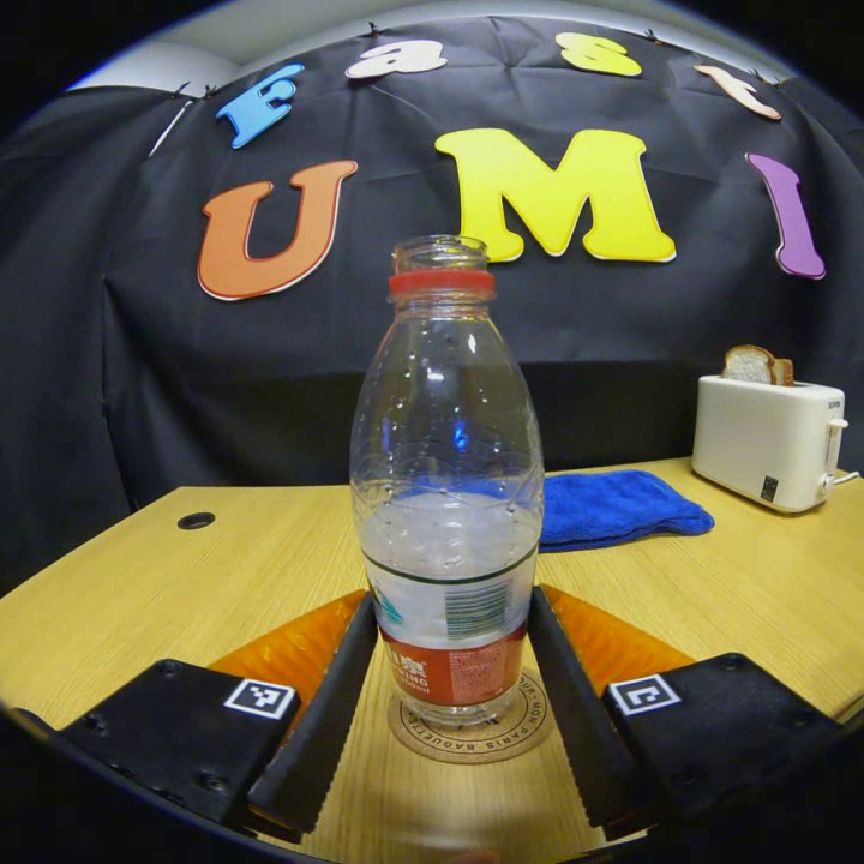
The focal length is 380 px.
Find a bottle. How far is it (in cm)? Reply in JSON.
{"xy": [445, 463], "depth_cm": 9.7}
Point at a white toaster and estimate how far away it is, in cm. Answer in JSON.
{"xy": [766, 424], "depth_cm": 30.9}
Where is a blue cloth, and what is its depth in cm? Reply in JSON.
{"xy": [611, 508], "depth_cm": 34.5}
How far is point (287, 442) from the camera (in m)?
0.527
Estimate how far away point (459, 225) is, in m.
0.434
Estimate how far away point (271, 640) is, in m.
0.099
